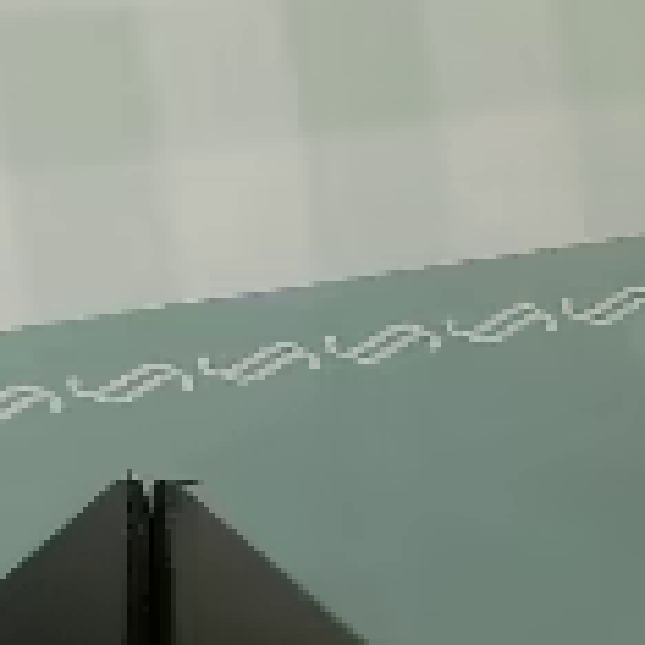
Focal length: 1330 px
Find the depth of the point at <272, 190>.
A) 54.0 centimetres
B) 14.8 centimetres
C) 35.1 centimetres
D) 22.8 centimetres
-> C)
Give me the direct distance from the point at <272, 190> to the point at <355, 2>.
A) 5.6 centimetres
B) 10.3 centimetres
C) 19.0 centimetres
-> A)
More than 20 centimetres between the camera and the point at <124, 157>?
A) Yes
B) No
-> A)
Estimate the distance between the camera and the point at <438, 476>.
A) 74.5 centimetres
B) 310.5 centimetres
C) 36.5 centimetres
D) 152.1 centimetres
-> C)
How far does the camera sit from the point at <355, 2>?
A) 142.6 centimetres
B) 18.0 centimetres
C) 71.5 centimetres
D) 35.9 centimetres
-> D)
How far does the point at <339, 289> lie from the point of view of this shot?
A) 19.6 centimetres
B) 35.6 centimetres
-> B)
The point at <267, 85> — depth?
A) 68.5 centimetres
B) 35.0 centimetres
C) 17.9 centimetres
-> B)
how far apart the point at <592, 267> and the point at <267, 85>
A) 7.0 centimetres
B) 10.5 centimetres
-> B)
